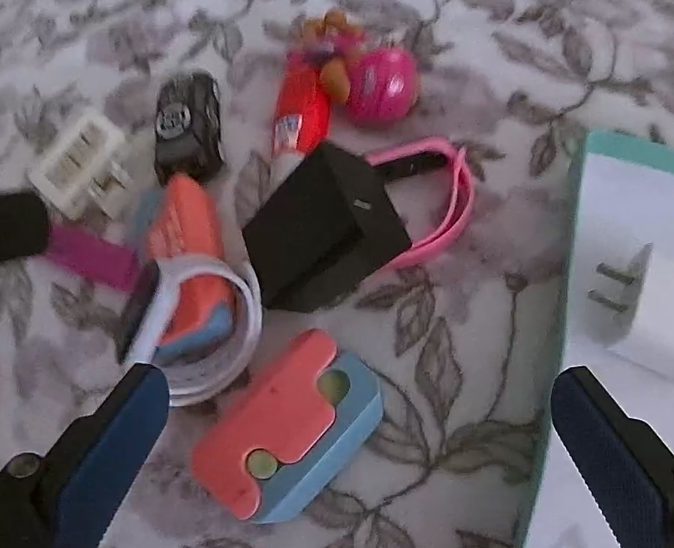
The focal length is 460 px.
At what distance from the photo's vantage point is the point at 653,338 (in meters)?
0.131

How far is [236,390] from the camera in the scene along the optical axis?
171mm

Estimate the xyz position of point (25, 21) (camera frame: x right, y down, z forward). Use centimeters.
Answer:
(-30.5, -23.2, 31.9)

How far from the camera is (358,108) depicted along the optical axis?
19.2 cm

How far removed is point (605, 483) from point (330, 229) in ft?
0.342

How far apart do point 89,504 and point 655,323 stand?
16.8 cm

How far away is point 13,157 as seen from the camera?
9.48 inches

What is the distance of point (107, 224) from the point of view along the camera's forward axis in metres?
0.209

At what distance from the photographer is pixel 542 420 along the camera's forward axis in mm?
152

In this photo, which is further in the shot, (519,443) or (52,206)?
(52,206)

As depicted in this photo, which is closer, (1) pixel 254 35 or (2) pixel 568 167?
(2) pixel 568 167

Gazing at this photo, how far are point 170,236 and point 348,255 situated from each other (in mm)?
78

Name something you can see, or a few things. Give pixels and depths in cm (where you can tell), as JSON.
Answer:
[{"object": "black block", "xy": [326, 230], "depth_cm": 14.4}, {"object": "pink watch strap", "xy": [453, 200], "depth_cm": 17.4}, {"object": "white plug adapter", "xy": [663, 312], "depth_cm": 13.2}, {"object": "white band", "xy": [198, 312]}, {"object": "pink ball", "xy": [386, 79], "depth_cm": 18.1}, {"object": "teal-rimmed white tray", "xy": [588, 185]}]

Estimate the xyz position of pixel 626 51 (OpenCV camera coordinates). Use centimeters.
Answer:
(16.9, -12.6, 20.7)

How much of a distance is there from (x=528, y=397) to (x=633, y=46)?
0.214 metres

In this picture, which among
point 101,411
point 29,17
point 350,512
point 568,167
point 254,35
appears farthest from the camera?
point 29,17

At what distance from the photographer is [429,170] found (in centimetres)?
19.0

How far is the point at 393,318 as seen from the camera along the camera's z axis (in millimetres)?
175
